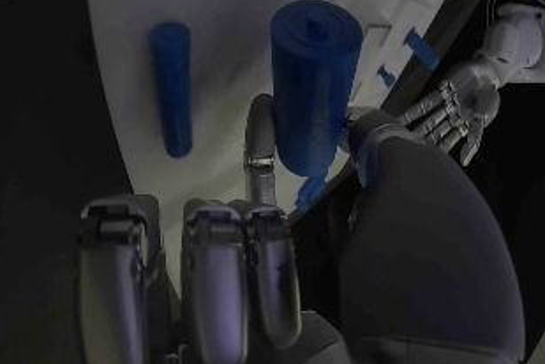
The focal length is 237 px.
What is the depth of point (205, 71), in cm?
9.9
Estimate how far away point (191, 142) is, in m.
0.10
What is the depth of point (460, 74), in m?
0.33
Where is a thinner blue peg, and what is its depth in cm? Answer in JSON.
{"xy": [172, 87], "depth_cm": 7.6}
